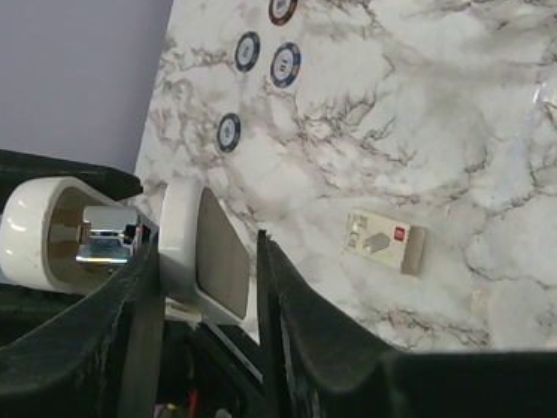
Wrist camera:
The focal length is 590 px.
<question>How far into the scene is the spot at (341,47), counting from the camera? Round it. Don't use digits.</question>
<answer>Forty-six centimetres</answer>
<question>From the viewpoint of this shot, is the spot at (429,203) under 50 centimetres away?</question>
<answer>Yes</answer>
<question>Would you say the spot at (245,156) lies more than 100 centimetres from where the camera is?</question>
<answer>No</answer>
